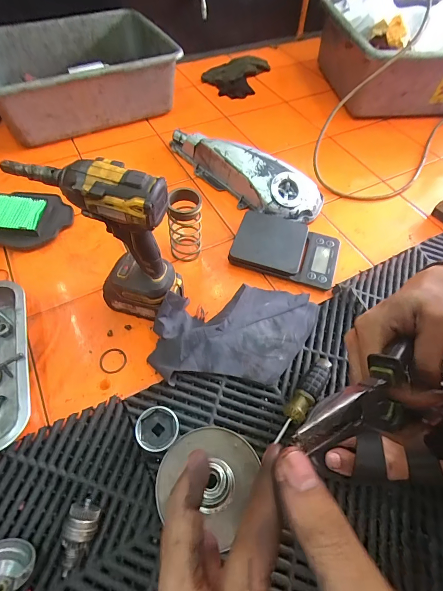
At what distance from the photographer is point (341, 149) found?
839 millimetres

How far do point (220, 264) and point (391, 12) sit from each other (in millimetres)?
846

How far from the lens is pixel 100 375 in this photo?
1.553ft

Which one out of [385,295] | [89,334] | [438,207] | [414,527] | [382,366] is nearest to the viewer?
[382,366]

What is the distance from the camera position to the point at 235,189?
67.4cm

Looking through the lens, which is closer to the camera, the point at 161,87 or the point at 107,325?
the point at 107,325

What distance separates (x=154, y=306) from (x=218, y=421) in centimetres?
19.0

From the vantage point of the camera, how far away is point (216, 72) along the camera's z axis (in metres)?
0.956

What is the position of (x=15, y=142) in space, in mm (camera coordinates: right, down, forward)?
(-484, -360, 754)

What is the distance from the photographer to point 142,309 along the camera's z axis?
0.497m

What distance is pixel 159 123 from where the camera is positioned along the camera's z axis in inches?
32.92

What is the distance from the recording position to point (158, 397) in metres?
0.456

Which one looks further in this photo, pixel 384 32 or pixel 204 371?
pixel 384 32

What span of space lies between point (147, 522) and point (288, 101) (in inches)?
40.12

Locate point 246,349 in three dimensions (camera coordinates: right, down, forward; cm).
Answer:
(3.8, 8.3, 48.6)

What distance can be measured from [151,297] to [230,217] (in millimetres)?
285

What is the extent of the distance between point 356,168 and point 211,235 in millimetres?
471

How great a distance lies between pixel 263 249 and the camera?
0.573 meters

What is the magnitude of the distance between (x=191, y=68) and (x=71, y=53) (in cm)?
34.0

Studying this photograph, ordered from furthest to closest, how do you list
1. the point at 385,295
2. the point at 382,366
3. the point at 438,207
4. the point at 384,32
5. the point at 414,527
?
1. the point at 384,32
2. the point at 438,207
3. the point at 385,295
4. the point at 414,527
5. the point at 382,366

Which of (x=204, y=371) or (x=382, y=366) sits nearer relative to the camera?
(x=382, y=366)

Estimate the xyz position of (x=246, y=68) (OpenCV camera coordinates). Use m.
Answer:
(0.074, -0.684, 0.962)

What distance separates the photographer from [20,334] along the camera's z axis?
451mm
